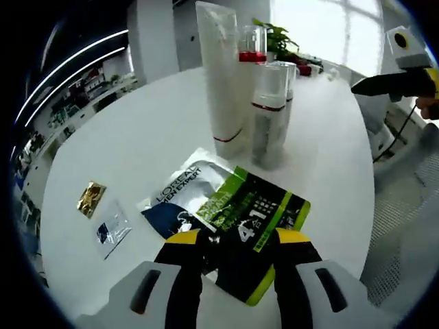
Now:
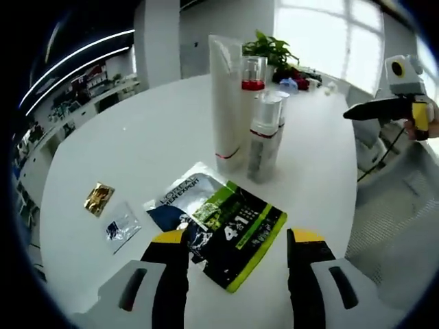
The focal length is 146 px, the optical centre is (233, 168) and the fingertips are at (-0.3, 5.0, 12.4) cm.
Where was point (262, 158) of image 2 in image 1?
[269, 138]
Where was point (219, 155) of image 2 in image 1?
[218, 139]
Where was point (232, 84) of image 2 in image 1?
[227, 51]
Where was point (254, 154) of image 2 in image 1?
[260, 133]
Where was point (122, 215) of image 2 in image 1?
[112, 215]
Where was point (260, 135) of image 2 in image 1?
[265, 108]
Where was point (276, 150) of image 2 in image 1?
[285, 129]
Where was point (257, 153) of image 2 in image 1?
[263, 131]
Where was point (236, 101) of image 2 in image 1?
[234, 72]
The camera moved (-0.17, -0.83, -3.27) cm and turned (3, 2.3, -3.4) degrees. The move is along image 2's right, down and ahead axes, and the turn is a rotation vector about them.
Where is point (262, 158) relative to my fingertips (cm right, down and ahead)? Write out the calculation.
Match in image 1: (269, 138)
Lens distortion: small
Without the rotation = (269, 138) rotated by (-3, -2.3, 3.4) degrees = (264, 148)
Shift in y = 148 - 158 = -10 px
Pixels from centre = 148 - 168 = -20 px
Depth = (focal length · move down - pixels from centre · move ahead) / shift = (146 · (-0.83) - (-20) · (-3.27)) / (-10) = (-121.18 - 65.4) / (-10) = -186.58 / (-10) = 18.7 cm
Right of the camera = (x - centre x) · depth / focal length = (262 - 233) · 18.7 / 146 = 3.7 cm
Down from the camera = (y - centre y) · depth / focal length = (158 - 168) · 18.7 / 146 = -1.3 cm
From the fingertips = (right, down, depth) - fingertips = (3.7, -1.3, 18.7) - (-0.3, 5.0, 12.4) = (4.0, -6.3, 6.3) cm
Between the fingers? no
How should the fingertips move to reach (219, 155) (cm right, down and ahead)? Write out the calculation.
Match in image 1: (218, 139)
Lens distortion: small
Without the rotation = (218, 139) rotated by (-3, -2.3, 3.4) degrees = (214, 146)
Shift in y = 146 - 155 = -9 px, too small to triangulate
Depth ≈ 20.5 cm
Right of the camera = (x - centre x) · depth / focal length = (219 - 233) · 20.5 / 146 = -2.0 cm
Down from the camera = (y - centre y) · depth / focal length = (155 - 168) · 20.5 / 146 = -1.8 cm
From the fingertips = (right, down, depth) - fingertips = (-2.0, -1.8, 20.5) - (-0.3, 5.0, 12.4) = (-1.7, -6.8, 8.1) cm
Between the fingers? no
